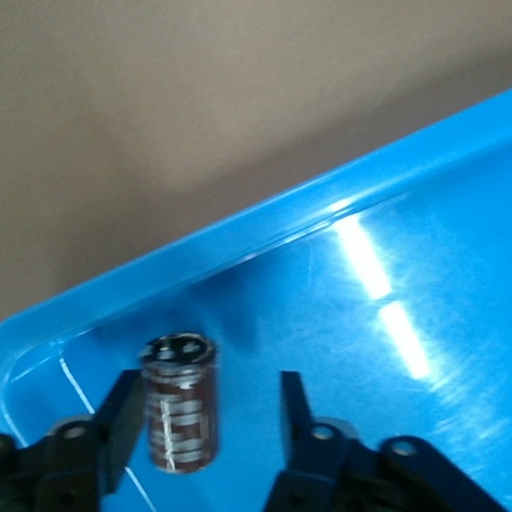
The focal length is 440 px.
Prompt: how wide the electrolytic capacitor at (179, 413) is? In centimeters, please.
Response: Looks like 2.5 centimeters.

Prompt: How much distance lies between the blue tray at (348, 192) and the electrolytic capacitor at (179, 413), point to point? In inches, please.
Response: Approximately 3.6 inches.

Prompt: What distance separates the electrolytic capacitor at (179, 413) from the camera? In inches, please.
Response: Its depth is about 5.7 inches.

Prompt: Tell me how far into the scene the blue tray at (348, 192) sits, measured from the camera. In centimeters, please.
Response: Roughly 13.7 centimeters.

